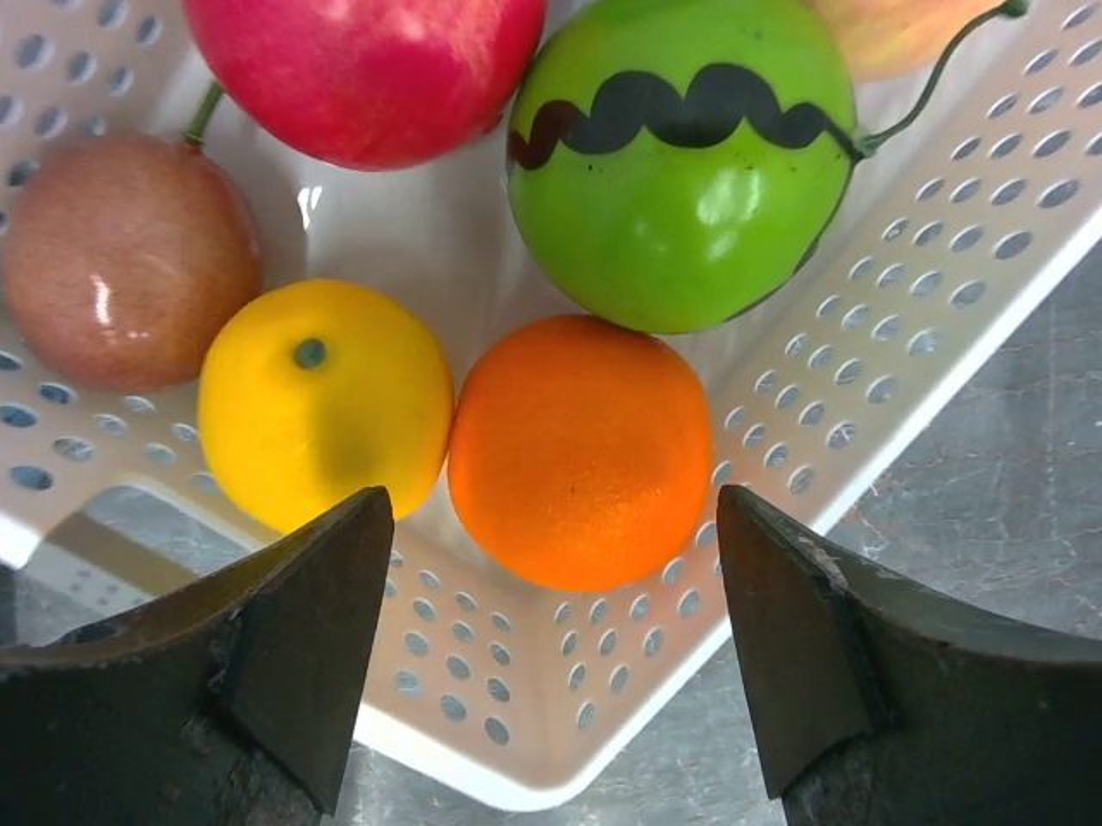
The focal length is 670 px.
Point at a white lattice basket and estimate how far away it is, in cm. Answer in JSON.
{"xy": [510, 687], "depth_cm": 20.4}
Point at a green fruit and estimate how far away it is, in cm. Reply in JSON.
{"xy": [686, 150], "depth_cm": 13.0}
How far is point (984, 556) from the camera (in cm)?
27.0
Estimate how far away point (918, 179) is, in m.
0.207
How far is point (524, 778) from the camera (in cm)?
17.8
